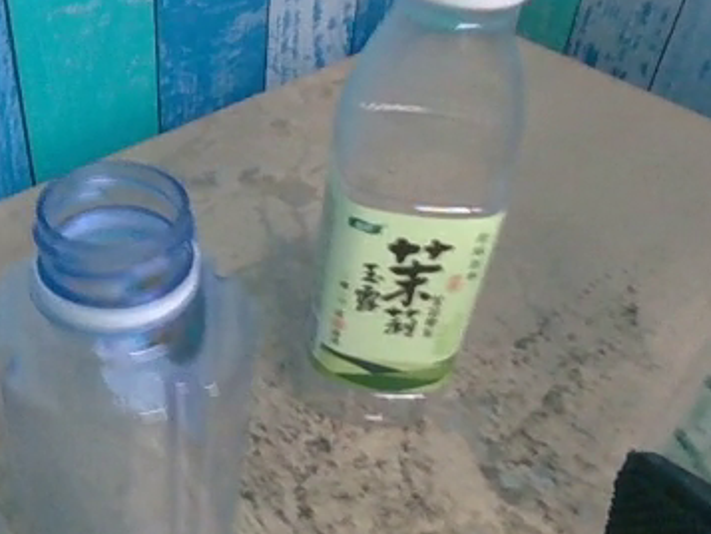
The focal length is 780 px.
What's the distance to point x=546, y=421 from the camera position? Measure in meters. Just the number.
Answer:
0.356
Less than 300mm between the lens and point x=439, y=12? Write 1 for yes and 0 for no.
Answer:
1
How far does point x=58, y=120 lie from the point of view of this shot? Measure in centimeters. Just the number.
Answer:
43.6
